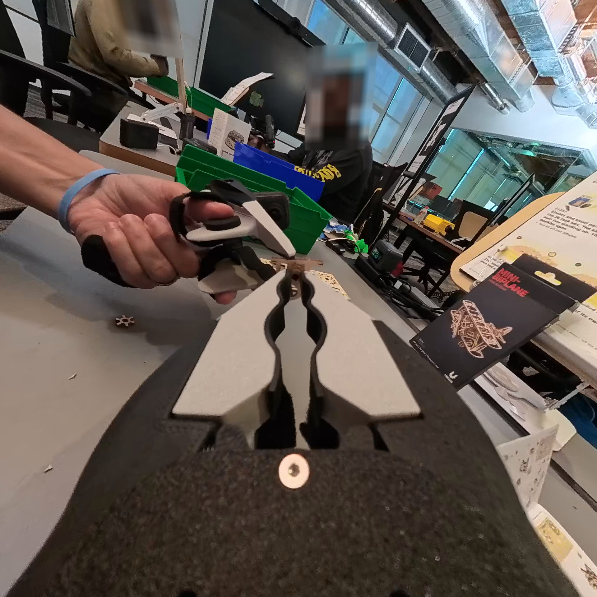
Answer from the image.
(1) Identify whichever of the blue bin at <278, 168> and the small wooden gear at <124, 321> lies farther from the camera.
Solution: blue bin
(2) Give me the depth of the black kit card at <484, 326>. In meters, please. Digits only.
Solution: 0.355
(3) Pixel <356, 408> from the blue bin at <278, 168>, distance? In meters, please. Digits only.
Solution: 0.875
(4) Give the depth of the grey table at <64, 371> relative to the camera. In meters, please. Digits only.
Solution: 0.181
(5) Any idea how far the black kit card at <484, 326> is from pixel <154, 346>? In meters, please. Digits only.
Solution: 0.415
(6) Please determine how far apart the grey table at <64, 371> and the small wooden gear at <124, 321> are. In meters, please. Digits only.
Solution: 0.062
